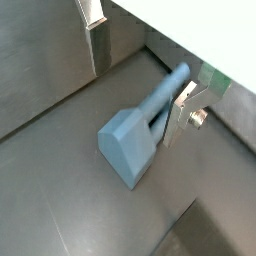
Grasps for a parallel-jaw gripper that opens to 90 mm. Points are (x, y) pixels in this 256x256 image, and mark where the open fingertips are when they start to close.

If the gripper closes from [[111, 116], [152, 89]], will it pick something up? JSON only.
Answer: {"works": false, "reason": "slips"}

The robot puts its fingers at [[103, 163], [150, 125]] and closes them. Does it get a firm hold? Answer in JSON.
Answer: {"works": true}

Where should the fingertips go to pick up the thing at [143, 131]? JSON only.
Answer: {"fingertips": [[102, 176], [145, 113]]}

